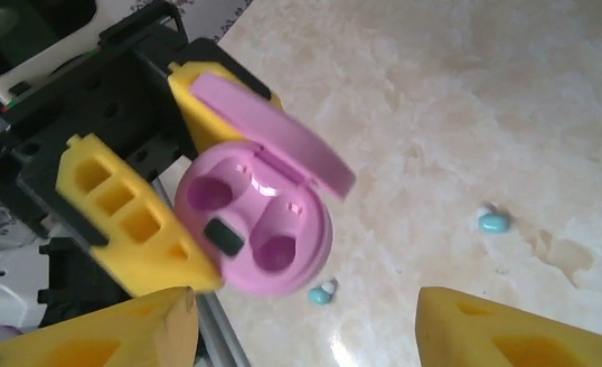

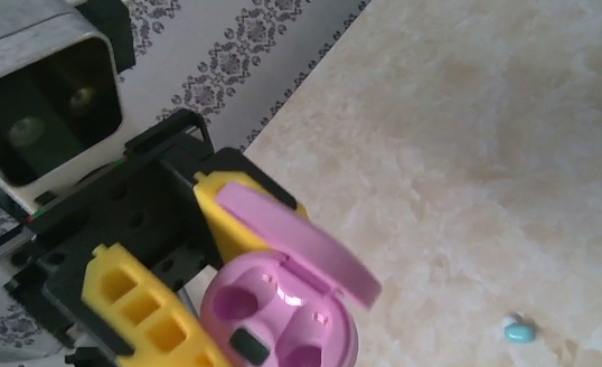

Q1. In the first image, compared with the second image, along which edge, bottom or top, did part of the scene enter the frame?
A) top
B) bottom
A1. B)

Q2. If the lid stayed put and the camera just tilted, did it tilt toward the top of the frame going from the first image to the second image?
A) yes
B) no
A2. A)

